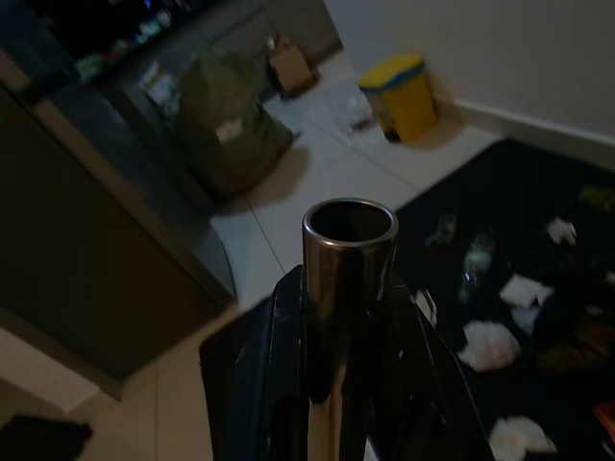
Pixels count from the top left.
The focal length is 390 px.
Who's farther from the camera here, the spot at pixel x=481, y=282 or the spot at pixel x=386, y=113? Reply in plain English. Answer: The spot at pixel x=386, y=113 is more distant.
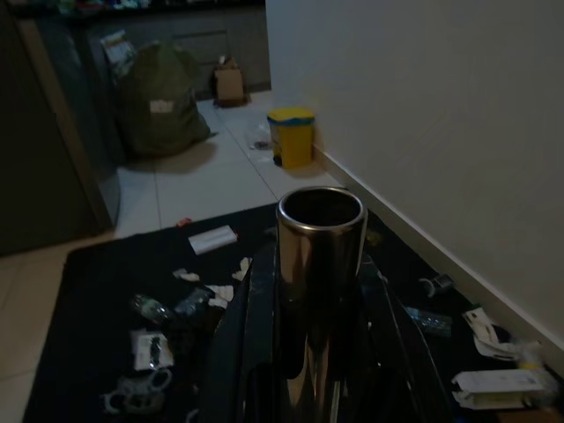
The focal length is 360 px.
Who's farther from the camera here, the spot at pixel x=31, y=77 or the spot at pixel x=276, y=146? Reply in plain English. Answer: The spot at pixel x=276, y=146 is more distant.
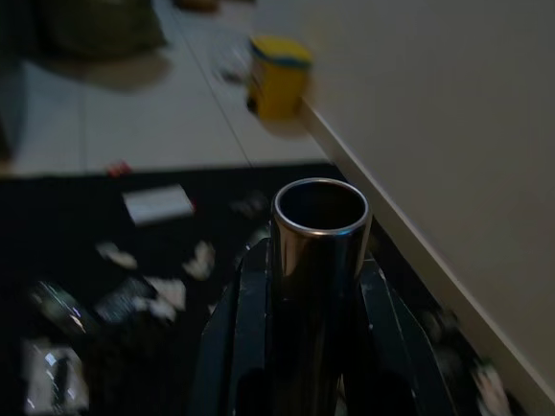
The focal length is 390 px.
Who's farther from the camera here, the spot at pixel x=179, y=218 or the spot at pixel x=203, y=291? Reply in plain English. Answer: The spot at pixel x=179, y=218 is more distant.
